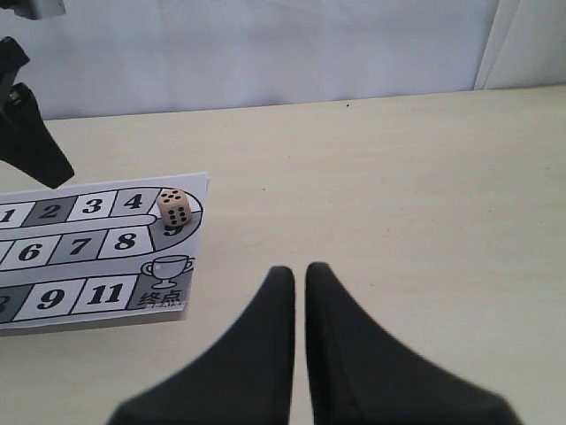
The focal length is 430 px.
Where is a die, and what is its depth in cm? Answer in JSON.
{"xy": [174, 206], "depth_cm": 43.0}
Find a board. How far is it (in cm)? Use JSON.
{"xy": [53, 310], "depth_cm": 36.4}
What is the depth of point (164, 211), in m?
0.429
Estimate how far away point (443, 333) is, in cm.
32.1
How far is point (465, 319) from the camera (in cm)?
33.0
